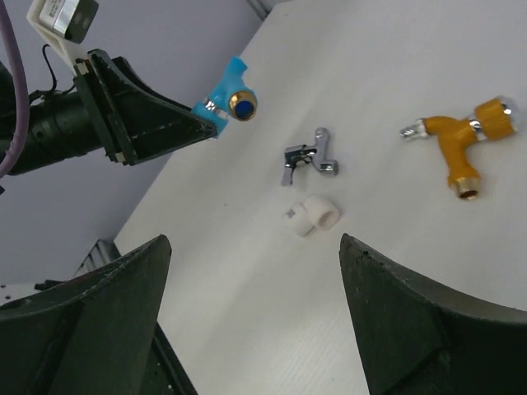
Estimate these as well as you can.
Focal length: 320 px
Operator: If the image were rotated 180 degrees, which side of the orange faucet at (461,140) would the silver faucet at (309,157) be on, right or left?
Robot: right
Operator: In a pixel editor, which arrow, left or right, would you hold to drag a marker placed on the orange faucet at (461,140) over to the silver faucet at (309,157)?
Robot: left
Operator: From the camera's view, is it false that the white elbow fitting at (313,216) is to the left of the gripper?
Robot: yes
